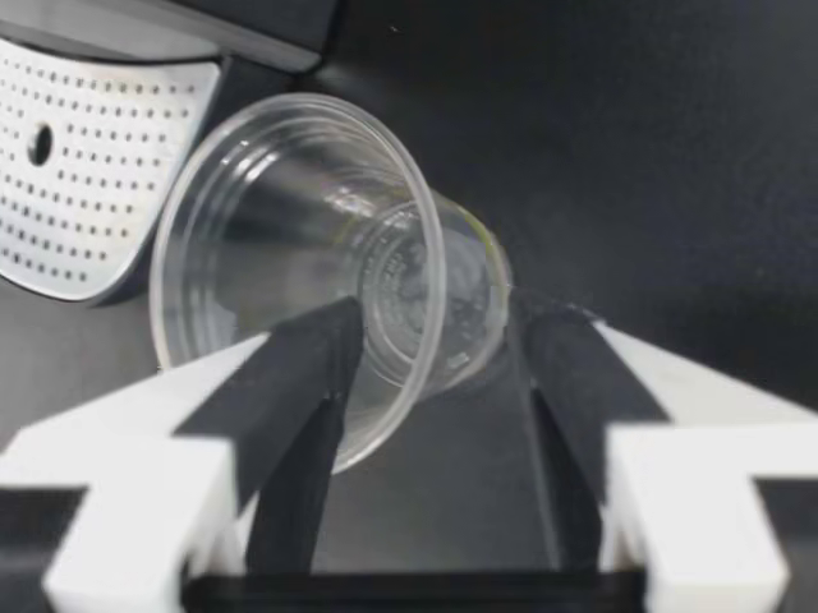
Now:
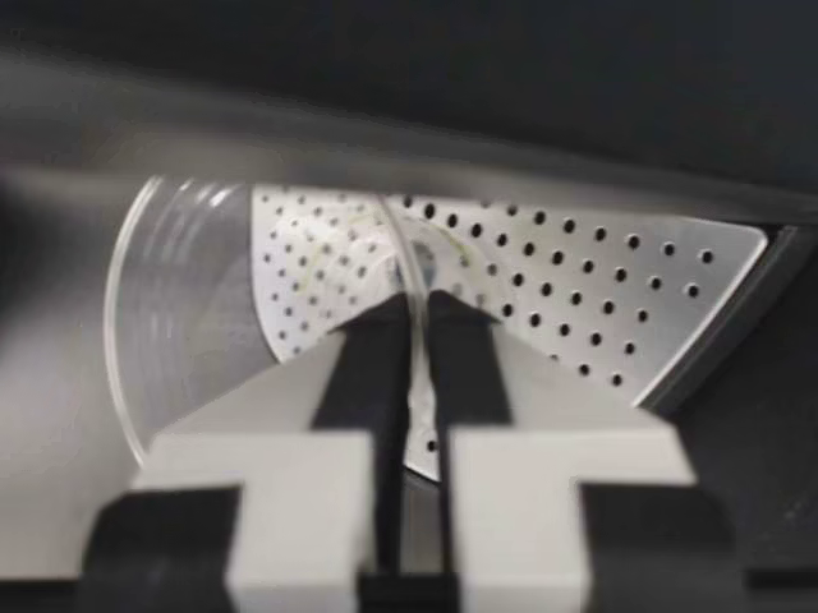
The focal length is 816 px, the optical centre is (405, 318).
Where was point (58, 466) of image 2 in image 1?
out of view
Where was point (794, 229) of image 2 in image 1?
[230, 59]
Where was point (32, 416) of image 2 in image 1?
out of view
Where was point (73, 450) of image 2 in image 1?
out of view
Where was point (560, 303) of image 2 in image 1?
[118, 145]
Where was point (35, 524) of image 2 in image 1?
out of view
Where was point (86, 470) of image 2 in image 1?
out of view
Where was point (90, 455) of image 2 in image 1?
out of view
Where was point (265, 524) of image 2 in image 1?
out of view
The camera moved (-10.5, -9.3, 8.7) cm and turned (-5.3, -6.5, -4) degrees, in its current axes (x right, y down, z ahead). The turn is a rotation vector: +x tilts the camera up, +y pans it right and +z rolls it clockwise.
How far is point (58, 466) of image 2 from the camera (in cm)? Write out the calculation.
Same point in image 1: out of view, so can't triangulate
Estimated depth ≈ 43.5 cm
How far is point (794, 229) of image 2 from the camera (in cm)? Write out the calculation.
Same point in image 1: (230, 59)
Lens distortion: small
Corrected for the turn = (230, 59) rotated by (5.3, 6.5, 4) degrees = (342, -30)
Parallax in x = 342 − 794 = -452 px
Pixels from centre = 342 − 405 = -63 px
Depth = (focal length × move right − pixels from centre × move ahead) ÷ parallax = (816 × (-10.5) − (-63) × 8.7) ÷ (-452) = (-8568 − (-548.1)) ÷ (-452) = -8019.9 ÷ (-452) = 17.7 cm
